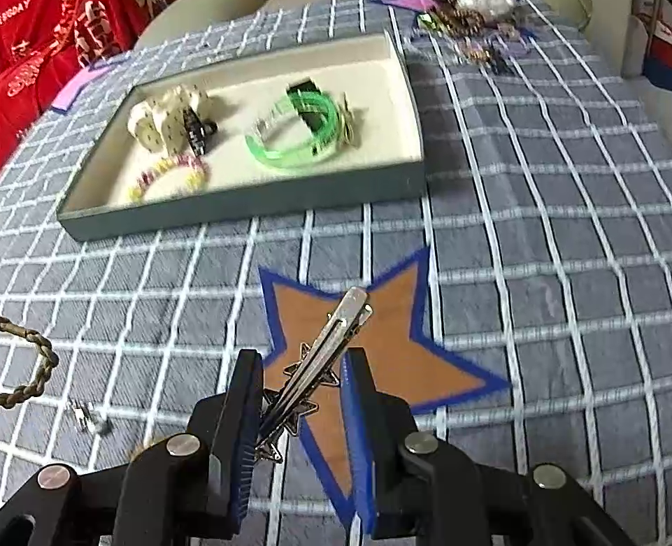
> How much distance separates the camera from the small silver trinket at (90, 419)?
0.227 meters
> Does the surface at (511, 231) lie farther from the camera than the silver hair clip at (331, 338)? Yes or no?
yes
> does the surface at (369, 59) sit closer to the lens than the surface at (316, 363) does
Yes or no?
no
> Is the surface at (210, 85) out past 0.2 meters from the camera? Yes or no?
yes
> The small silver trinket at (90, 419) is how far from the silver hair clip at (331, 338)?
0.196 meters
